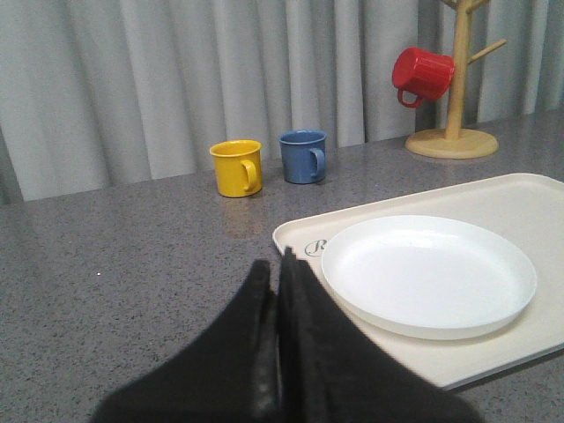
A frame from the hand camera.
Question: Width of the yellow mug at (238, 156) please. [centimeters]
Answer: 6.6 centimeters.

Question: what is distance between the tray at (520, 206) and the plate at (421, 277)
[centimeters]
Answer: 20.9 centimeters.

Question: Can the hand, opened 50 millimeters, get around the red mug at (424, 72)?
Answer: No.

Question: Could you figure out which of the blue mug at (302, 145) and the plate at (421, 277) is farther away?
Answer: The blue mug.

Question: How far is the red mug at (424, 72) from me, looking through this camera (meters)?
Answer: 0.672 meters.

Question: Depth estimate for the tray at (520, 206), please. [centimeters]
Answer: 52.8 centimeters.

